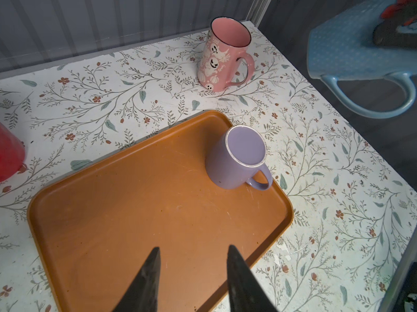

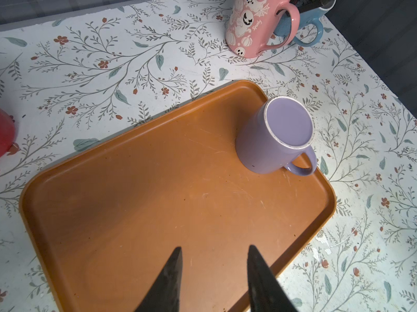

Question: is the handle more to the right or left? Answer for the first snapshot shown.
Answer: right

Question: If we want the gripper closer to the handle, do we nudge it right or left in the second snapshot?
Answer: right

